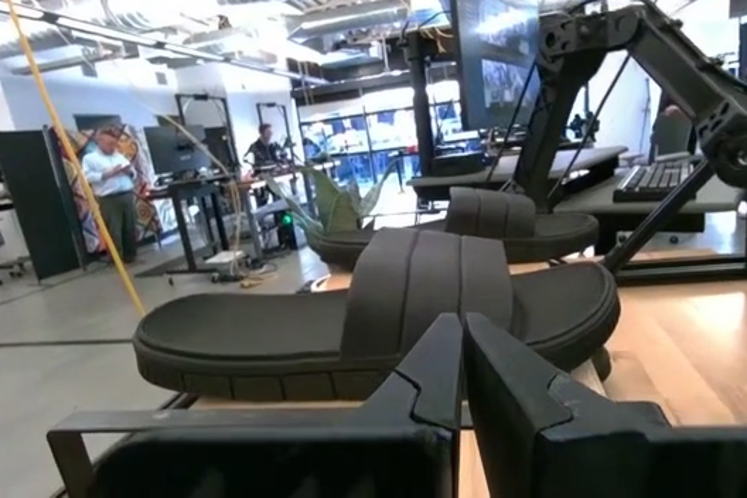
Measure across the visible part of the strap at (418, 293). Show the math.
True span ≈ 7.3 cm
Endpoints: (348, 293), (511, 293)
Span in the image = 511 - 348 = 163 px
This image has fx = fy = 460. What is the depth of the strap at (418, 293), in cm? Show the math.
Distance = focal length * true span / span in the image = 460 * 7.3 / 163 = 20.6 cm
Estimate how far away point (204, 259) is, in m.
4.384
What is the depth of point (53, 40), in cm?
459.5
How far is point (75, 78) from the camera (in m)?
4.803
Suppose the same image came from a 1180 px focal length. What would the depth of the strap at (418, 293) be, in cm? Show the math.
Distance = focal length * true span / span in the image = 1180 * 7.3 / 163 = 52.8 cm
